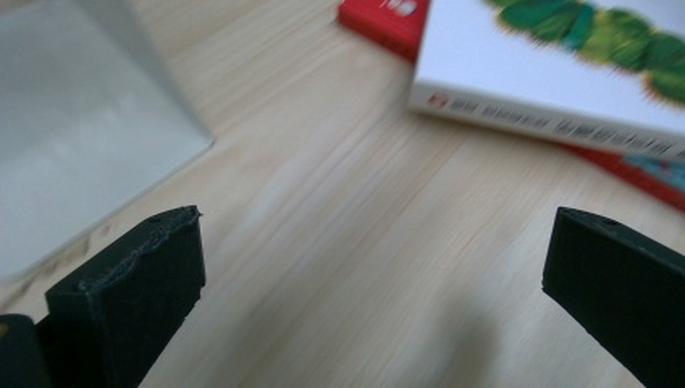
Where along the depth axis is the surface at 205,181, counting from the camera, in mm?
=> 135
Where along the depth axis is the white book seen at 566,73, counting from the camera, in mm?
=> 131
Where along the depth axis is the surface at 238,277, counting from the camera, in mm?
=> 119
Where along the depth axis is the surface at 105,210, counting from the camera, in mm?
=> 127
Where along the depth axis is the surface at 212,89, counting from the camera, in mm?
=> 157
Where along the depth axis is the surface at 380,204, counting from the camera, in mm?
=> 132
How much distance separates the camera from the surface at 508,316, in mm?
=> 114
Any idea how far the surface at 380,204 is from the surface at 508,316, in mm?
=> 57
